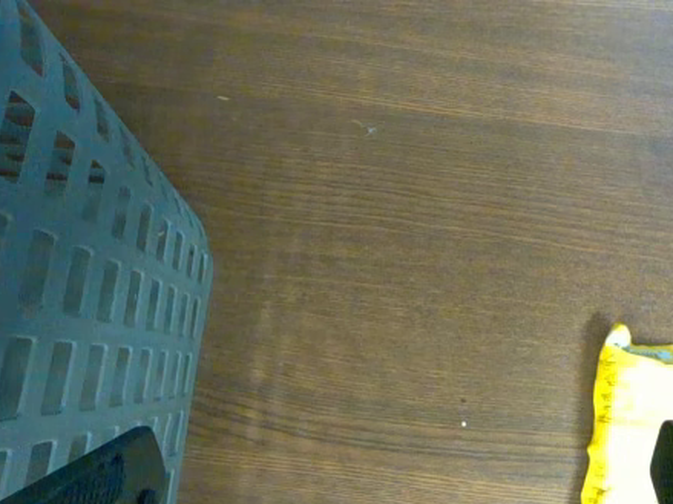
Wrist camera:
**If someone crossed the yellow packet at pixel (670, 382) over to the gripper's opposite side, would it move right or left as seen by the camera?**
left

**Pushing it away from the image centre, which direction does the yellow packet at pixel (670, 382) go: right or left?**
right

